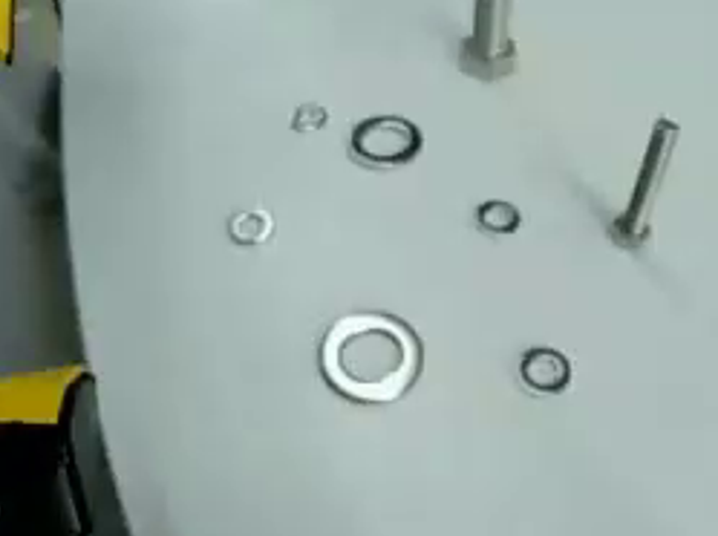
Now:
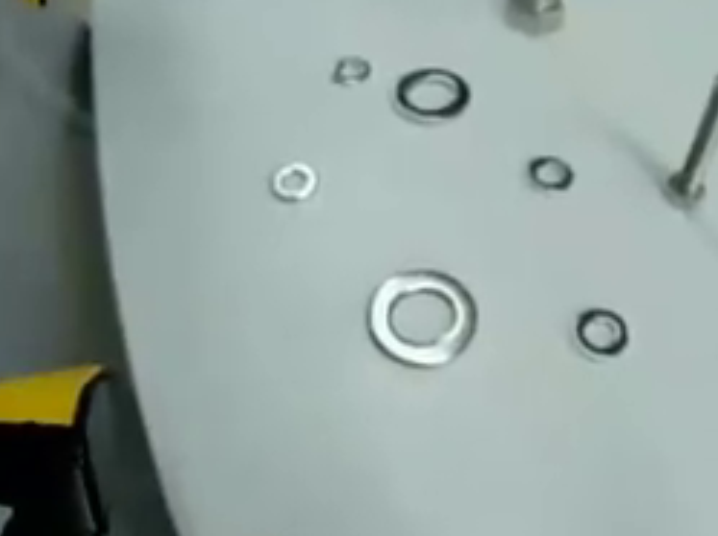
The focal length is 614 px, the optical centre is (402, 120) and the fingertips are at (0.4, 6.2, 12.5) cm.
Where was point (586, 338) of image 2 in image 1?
[529, 375]
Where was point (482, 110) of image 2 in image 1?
[433, 156]
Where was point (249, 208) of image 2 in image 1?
[209, 251]
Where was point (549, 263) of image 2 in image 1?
[495, 304]
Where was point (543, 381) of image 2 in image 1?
[488, 417]
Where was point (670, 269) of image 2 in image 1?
[616, 307]
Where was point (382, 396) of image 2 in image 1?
[334, 431]
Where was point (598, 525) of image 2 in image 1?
out of view
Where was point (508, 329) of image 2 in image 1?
[454, 368]
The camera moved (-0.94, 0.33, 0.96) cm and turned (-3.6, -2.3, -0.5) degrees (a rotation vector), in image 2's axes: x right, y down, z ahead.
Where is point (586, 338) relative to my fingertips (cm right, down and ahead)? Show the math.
In image 1: (529, 375)
Lens distortion: too large to triangulate
Estimated depth: about 18.6 cm
Right of the camera: about 6.0 cm
Down from the camera: about 7.2 cm
Offset = (right, down, depth) - fingertips = (6.0, 7.2, 18.6) - (0.4, 6.2, 12.5) = (5.6, 1.0, 6.1) cm
Between the fingers? no
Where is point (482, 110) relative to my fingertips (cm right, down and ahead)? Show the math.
In image 1: (433, 156)
Lens distortion: small
Without the rotation = (433, 156) rotated by (3.6, 2.3, 0.5) degrees = (458, 118)
Shift in x = 458 - 482 = -24 px
Pixels from centre = 458 - 402 = 56 px
Depth = (focal length * move right - pixels from centre * move ahead) / shift = (614 * (-0.94) - 56 * 0.96) / (-24) = (-577.16 - 53.76) / (-24) = -630.92 / (-24) = 26.3 cm
Right of the camera = (x - centre x) * depth / focal length = (482 - 402) * 26.3 / 614 = 3.4 cm
Down from the camera = (y - centre y) * depth / focal length = (110 - 120) * 26.3 / 614 = -0.4 cm
Offset = (right, down, depth) - fingertips = (3.4, -0.4, 26.3) - (0.4, 6.2, 12.5) = (3.0, -6.6, 13.8) cm
Between the fingers? no
